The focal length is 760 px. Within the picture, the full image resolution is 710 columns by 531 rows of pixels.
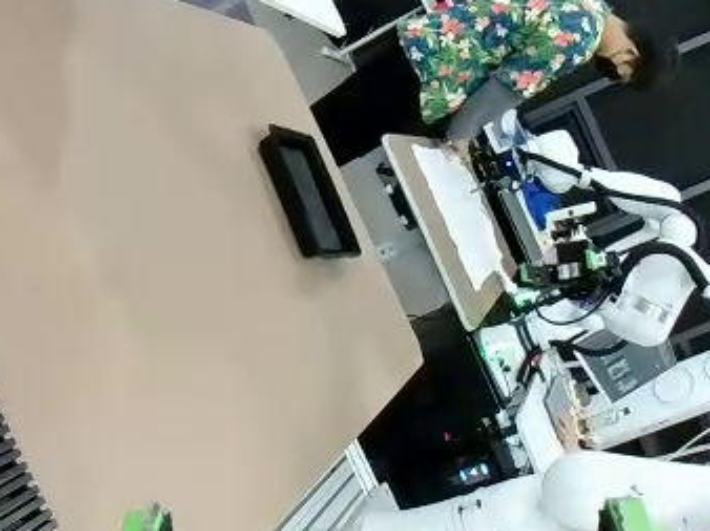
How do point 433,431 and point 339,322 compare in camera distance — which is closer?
point 339,322

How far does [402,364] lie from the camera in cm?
110.0

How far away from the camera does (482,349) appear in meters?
2.074

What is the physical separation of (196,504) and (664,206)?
1.653 metres

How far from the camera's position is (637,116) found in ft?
14.732

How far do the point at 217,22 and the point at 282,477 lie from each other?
0.633 metres

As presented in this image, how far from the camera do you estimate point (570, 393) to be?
2675mm

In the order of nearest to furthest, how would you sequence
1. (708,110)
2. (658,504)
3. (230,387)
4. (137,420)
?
(137,420)
(230,387)
(658,504)
(708,110)

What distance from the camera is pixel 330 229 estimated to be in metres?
1.037

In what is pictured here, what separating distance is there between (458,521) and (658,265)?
484 millimetres

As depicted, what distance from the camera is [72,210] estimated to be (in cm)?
58.0

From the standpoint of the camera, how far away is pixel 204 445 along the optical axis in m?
0.611

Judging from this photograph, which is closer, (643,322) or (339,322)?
(339,322)

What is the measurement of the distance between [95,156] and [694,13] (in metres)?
4.598

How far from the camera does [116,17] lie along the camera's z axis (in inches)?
29.96

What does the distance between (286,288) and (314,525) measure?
1.117ft

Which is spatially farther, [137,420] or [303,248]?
[303,248]

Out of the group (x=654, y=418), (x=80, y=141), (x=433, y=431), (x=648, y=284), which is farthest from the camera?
(x=654, y=418)

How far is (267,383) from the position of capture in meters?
0.749

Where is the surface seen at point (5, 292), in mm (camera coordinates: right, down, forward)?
(-238, 16, 480)

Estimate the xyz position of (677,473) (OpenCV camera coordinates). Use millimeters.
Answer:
(415, 266, 894)

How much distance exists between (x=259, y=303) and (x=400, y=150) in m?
1.386

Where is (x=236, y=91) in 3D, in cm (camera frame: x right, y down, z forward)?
(-15.6, -22.9, 97.4)
